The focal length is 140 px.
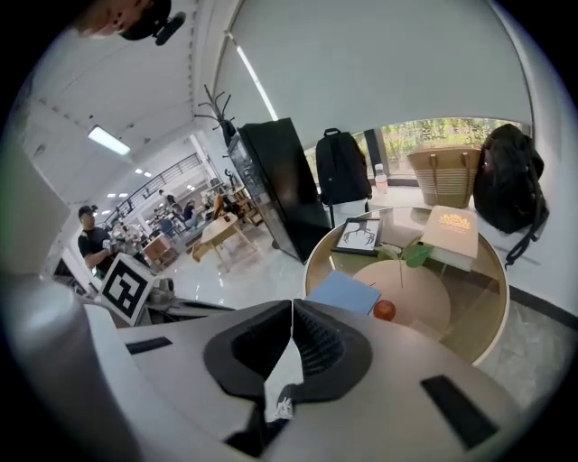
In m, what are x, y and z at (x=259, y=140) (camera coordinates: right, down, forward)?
(-0.203, -0.575, 0.732)

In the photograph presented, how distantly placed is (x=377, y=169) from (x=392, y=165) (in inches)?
10.82

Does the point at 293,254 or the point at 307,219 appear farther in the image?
the point at 293,254

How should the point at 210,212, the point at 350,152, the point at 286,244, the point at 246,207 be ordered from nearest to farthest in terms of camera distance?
the point at 350,152, the point at 286,244, the point at 246,207, the point at 210,212

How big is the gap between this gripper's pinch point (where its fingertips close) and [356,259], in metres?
0.397

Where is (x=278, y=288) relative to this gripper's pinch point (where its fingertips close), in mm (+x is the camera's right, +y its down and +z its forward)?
(-108, 400, 959)

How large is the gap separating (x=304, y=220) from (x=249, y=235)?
1.411 metres

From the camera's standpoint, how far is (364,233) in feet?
1.534

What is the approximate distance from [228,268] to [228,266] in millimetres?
39

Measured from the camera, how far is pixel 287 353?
0.589 metres

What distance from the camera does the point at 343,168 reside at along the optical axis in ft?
2.687

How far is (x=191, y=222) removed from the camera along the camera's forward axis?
322.7cm

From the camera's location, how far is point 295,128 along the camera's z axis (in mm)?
1095

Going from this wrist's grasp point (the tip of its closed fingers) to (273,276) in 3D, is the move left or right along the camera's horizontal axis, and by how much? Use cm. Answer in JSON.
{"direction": "left", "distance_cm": 17.1}

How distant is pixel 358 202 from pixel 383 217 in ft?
1.236

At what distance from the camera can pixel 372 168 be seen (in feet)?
2.768

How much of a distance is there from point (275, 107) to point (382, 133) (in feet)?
3.409

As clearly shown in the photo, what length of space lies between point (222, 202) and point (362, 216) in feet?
7.939

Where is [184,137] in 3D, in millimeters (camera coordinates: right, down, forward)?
(-2809, -2493, 2544)

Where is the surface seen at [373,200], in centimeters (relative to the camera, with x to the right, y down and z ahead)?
(50.7, -20.4, 76.9)

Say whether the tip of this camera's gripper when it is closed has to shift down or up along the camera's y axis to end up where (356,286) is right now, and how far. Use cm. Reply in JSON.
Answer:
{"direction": "down", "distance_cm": 8.7}

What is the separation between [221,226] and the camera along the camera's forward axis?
158.6 cm

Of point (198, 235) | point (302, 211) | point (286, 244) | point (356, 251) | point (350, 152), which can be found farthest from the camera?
point (198, 235)

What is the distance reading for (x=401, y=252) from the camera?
1.060 feet

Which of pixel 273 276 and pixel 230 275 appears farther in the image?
pixel 230 275

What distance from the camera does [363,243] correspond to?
43.0 cm
